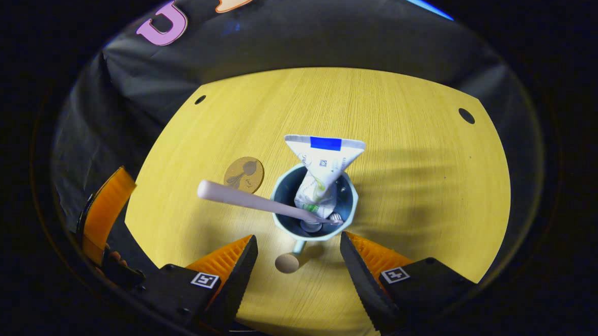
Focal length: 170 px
Query: What's the distance to the spot at pixel [357, 122] from the camera position?
Result: 0.285 m
Query: How far away does the white toothpaste tube near [322, 172] sit from the point where this was shot?
Result: 0.110 m
Query: Quick one: depth of the round brown coaster near [244, 174]?
Result: 0.288 m
Query: between the spot at pixel [402, 167] and the spot at pixel [202, 147] which is further from camera
Result: the spot at pixel [202, 147]
Query: Taking depth into account, what's the distance between the white toothpaste tube near [322, 172] and the spot at pixel [314, 47]?
Result: 0.443 m
Query: distance from camera to the wooden desktop near [409, 174]?
Result: 0.216 m
Query: For my depth test, please say which of the spot at pixel [424, 105] and the spot at pixel [264, 259] is the farther object.
Result: the spot at pixel [424, 105]
Query: Give the 3D distance separating the spot at pixel [382, 136] and the wooden desktop near [409, 174].
Result: 0.090 m
